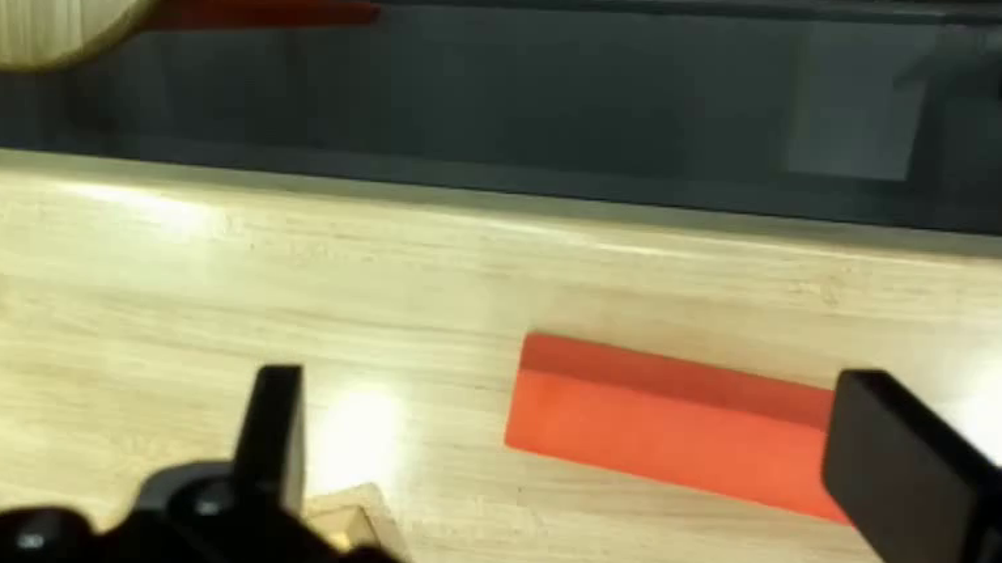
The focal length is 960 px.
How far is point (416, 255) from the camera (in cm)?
40.8
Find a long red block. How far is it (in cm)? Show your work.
Position in the image: (708, 428)
Edges: (674, 483), (699, 364)
Size in the image = sqrt((699 - 674)**2 + (483 - 364)**2) = 122 px
Physical size ~ 4.8 cm
Depth = focal length * physical size / size in the image = 960 * 4.8 / 122 = 37.8 cm
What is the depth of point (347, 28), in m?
1.455
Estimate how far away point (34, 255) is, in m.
0.466
